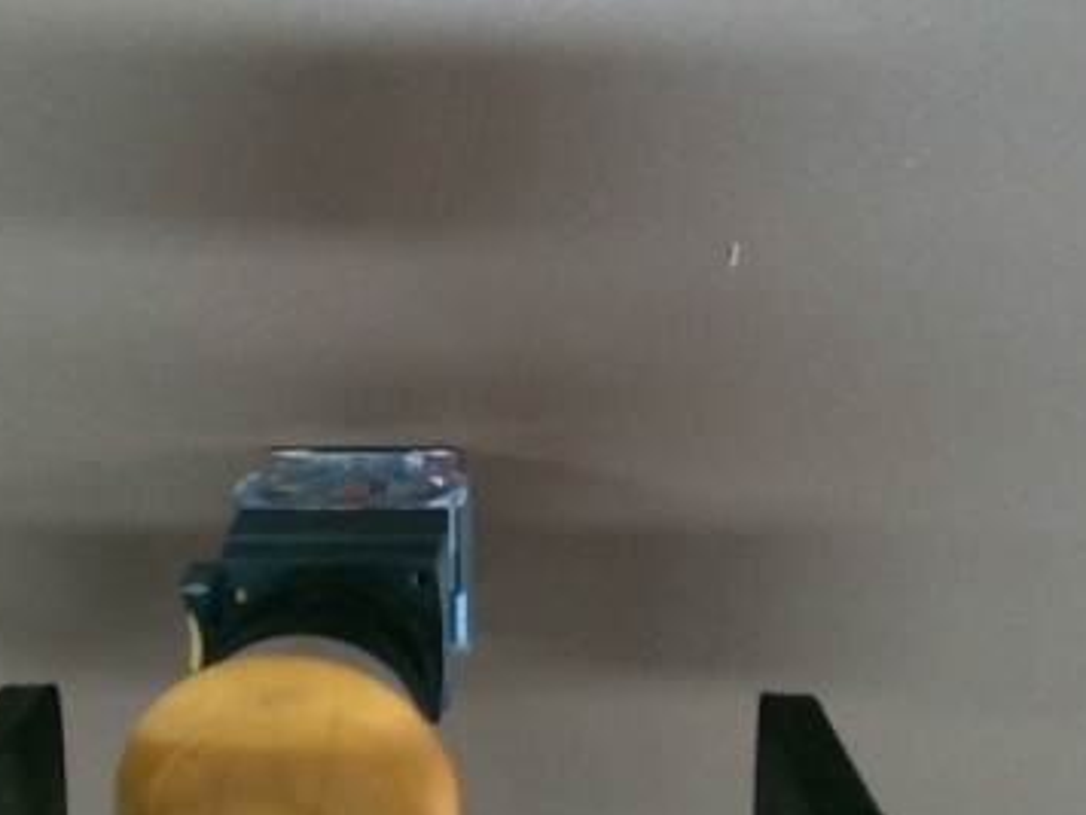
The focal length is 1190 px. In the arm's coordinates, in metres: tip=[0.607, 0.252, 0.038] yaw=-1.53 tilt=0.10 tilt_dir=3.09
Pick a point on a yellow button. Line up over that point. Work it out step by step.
Yellow button: at (285, 786)
Spot straight below the gripper: (421, 724)
Gap right in the picture: about -0.012 m
Gap up in the picture: about 0.017 m (measured parallel to the ground, though from here the point appears below the landing spot)
Picture right, in the arm's axes = (cos(yaw), sin(yaw)) = (cos(-1.53), sin(-1.53)) = (0.041, -0.999)
Picture up, in the arm's axes = (-sin(yaw), cos(yaw)) = (0.999, 0.041)
Move = gap right * picture right + gap up * picture up = -0.012 * (0.041, -0.999) + 0.017 * (0.999, 0.041) = (0.016, 0.013) m
Target = tip + move = (0.607, 0.252) + (0.016, 0.013) = (0.623, 0.265) m
Distance to move = sqrt(0.016^2 + 0.013^2) = 0.021 m
Lined up before the move (within 0.02 m)? 0.021 >= 0.02, so no
